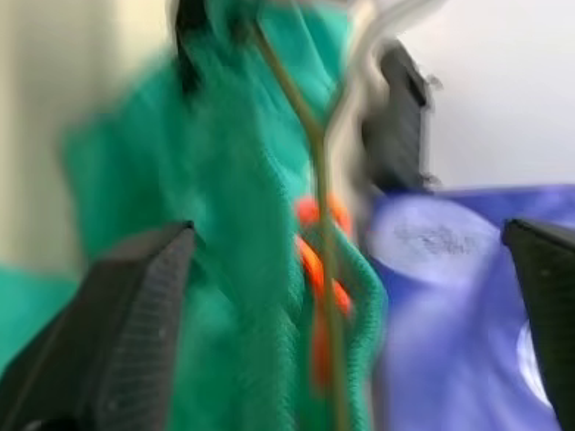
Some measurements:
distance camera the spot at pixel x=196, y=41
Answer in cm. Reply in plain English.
It's about 23.7 cm away.

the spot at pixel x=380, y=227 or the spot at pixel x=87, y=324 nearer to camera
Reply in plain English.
That's the spot at pixel x=87, y=324.

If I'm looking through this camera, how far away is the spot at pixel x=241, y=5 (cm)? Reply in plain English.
Maybe 20.0 cm.

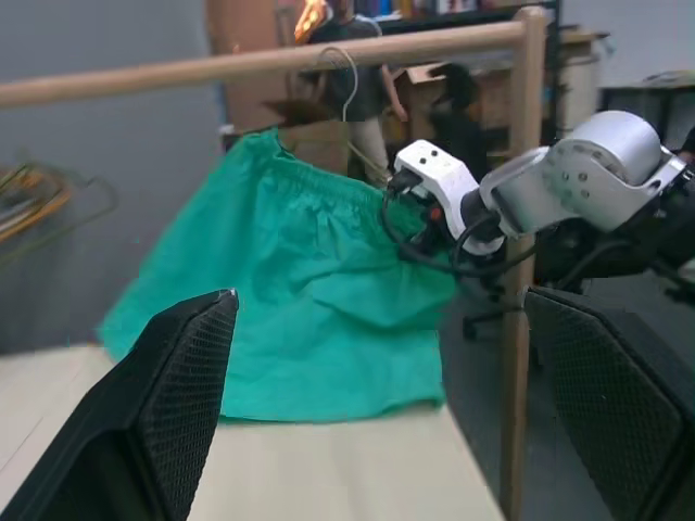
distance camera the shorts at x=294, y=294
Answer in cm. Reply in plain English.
It's about 46.7 cm away.

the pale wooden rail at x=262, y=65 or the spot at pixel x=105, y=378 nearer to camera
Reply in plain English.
That's the spot at pixel x=105, y=378.

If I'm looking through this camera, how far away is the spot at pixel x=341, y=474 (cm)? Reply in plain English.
Maybe 30.7 cm.

